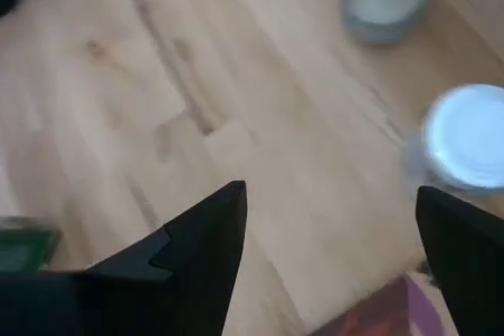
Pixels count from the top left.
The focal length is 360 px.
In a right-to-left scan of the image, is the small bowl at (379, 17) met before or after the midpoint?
Before

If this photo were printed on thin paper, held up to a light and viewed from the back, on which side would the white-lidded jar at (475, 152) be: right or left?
Left

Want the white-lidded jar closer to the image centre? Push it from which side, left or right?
Right

